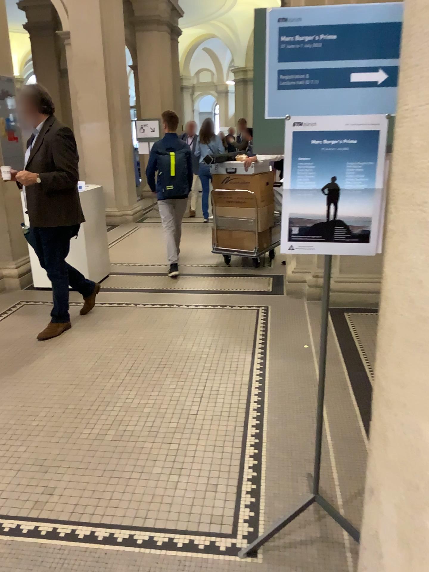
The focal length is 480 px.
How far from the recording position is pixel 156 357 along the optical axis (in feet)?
10.9

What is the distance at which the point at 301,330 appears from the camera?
374 cm

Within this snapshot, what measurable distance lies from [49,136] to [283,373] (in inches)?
91.7

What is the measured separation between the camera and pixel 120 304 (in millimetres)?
4375

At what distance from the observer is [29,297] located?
474 cm

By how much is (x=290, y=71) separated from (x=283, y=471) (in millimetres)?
1679

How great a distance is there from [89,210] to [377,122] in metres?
3.78

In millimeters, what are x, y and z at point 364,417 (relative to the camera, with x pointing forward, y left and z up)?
(2561, -802, -719)

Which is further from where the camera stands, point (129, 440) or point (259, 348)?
point (259, 348)

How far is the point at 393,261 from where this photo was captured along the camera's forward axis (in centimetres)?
82

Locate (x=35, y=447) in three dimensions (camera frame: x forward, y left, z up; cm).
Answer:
(238, 90, -81)

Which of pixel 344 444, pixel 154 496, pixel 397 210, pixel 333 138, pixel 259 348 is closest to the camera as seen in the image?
pixel 397 210

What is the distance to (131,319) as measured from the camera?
4.03 meters

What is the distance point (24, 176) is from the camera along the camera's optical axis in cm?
364

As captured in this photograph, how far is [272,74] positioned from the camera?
140cm

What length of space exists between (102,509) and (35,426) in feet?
2.55

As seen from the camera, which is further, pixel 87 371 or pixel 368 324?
pixel 368 324

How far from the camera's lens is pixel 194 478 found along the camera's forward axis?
214 centimetres

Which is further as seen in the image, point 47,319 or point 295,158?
point 47,319

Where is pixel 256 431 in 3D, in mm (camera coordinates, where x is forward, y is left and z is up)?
(2471, -216, -764)

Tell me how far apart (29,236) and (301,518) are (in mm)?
2846

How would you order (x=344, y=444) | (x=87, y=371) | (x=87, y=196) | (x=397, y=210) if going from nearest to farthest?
(x=397, y=210) → (x=344, y=444) → (x=87, y=371) → (x=87, y=196)

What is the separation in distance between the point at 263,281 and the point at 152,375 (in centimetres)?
206
